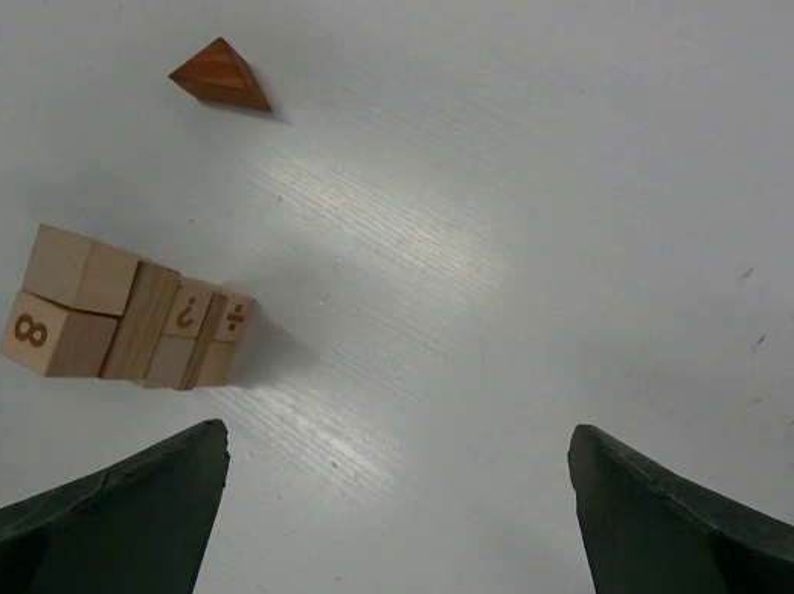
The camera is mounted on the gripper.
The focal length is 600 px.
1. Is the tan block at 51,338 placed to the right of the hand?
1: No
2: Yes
1
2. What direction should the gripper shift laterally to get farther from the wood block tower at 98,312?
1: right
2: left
1
